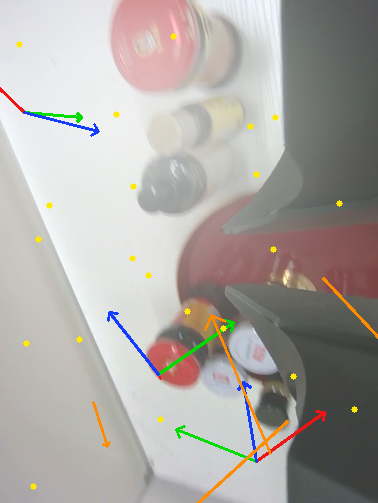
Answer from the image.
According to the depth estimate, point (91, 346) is 64.5 centimeters from the camera.
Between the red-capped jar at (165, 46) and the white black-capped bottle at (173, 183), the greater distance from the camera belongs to the white black-capped bottle.
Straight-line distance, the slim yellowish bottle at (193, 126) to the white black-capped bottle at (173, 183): 5.6 centimeters.
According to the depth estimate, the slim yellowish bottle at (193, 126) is 22.4 centimeters from the camera.
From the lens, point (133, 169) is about 41.0 centimeters away.
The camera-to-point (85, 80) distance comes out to 38.1 centimeters.
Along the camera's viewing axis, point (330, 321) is 6.9 centimeters out.
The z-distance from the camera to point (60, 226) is 51.5 centimeters.
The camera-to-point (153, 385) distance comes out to 61.5 centimeters.
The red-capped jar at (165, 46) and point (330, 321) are 20.4 centimeters apart.
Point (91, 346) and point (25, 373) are 14.2 centimeters apart.
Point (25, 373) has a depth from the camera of 52.5 centimeters.
